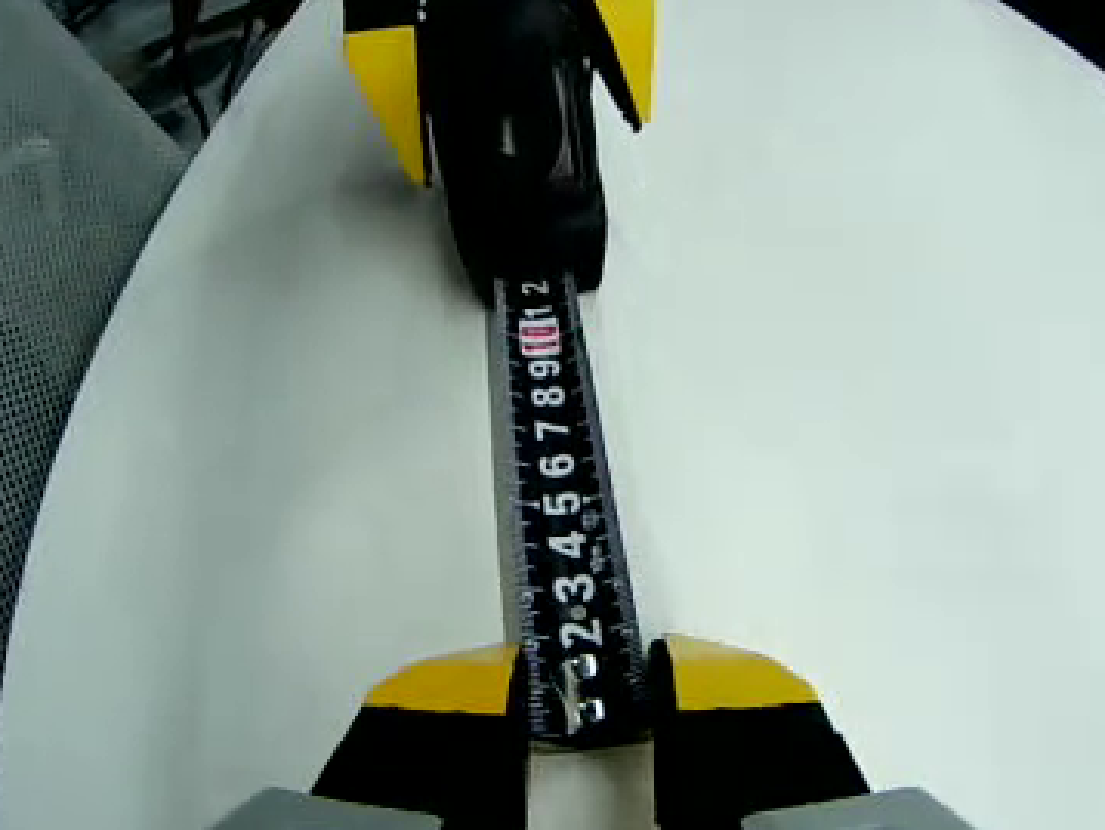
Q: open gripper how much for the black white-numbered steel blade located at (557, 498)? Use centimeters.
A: Maybe 2.4 centimeters.
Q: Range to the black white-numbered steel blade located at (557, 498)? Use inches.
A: About 5.4 inches.
